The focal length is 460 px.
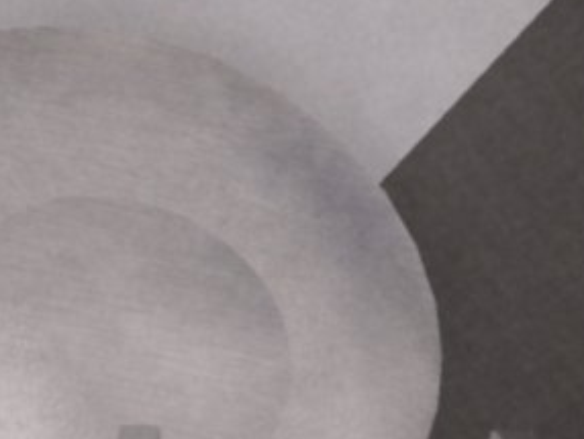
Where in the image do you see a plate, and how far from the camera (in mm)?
(94, 301), 171 mm

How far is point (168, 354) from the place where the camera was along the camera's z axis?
17.9 centimetres

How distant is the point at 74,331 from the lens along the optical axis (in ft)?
0.57

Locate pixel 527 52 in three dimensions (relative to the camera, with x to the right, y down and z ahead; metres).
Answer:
(0.076, -0.054, 0.159)

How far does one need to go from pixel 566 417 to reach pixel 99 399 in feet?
0.66

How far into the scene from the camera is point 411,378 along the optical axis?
6.75 inches

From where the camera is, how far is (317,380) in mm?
182

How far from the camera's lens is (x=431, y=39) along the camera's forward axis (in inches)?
6.11

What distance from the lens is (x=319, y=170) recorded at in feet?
0.49

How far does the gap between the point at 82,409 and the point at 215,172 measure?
0.12 m

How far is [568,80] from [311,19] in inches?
3.46

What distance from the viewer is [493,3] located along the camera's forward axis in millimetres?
153

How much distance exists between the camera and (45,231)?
16.2cm

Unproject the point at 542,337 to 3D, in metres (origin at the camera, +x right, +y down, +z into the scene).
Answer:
(0.100, 0.048, 0.190)
